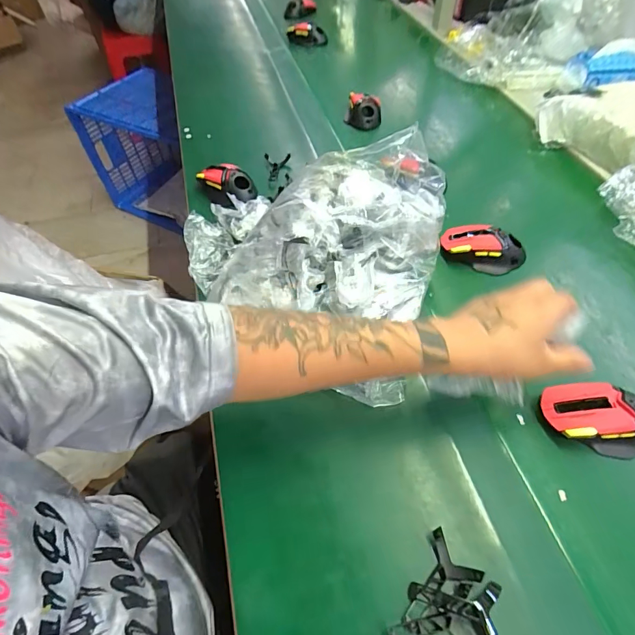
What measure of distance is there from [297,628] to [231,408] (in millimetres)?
216

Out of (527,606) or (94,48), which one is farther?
(94,48)

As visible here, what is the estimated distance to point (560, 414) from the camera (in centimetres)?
41.3

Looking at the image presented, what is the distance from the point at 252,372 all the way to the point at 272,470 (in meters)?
0.144

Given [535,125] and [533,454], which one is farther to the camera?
[535,125]

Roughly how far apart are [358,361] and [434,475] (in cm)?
16.1

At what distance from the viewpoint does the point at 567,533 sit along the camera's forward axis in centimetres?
37.3

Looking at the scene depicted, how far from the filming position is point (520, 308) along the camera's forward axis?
0.352 metres

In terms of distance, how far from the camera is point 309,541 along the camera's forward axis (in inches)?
14.84

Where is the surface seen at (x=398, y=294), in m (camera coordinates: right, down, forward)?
(0.097, -0.028, 0.466)

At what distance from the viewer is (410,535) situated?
37.2cm

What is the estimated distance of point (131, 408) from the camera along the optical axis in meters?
0.300

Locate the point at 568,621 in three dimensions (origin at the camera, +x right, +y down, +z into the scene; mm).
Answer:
(213, 257, 331)

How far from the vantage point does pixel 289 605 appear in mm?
350

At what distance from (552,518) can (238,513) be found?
0.307 metres

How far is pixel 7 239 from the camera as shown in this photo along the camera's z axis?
61.8cm

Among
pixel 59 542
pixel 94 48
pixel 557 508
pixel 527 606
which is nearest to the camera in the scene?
pixel 59 542

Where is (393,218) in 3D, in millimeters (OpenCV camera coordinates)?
(91, -118, 467)

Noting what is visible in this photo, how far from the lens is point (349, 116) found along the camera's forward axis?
76.3cm

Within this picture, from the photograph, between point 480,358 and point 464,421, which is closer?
point 480,358

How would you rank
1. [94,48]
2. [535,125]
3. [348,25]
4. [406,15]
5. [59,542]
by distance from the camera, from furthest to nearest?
[94,48] > [348,25] > [406,15] > [535,125] > [59,542]

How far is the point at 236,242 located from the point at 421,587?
480 millimetres

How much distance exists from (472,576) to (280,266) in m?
0.380
